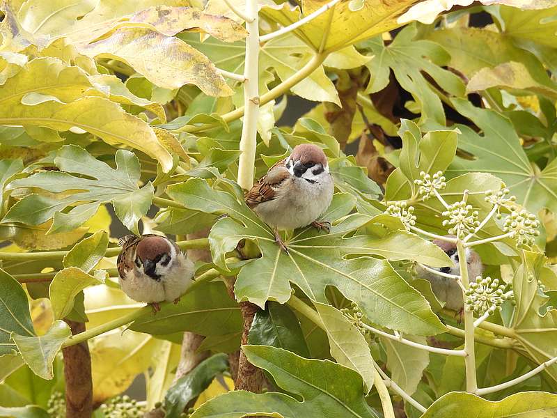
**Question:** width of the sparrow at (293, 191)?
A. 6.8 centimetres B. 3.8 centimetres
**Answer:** A

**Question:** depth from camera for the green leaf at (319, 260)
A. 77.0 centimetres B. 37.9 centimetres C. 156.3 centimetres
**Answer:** A

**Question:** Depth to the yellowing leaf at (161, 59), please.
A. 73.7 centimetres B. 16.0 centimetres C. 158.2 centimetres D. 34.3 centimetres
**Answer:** A

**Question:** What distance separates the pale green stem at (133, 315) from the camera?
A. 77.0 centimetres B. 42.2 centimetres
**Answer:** A

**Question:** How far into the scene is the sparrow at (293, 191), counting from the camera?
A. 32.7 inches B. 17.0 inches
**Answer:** A

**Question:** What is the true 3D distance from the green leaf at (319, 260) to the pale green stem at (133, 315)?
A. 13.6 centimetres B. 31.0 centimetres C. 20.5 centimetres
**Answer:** A

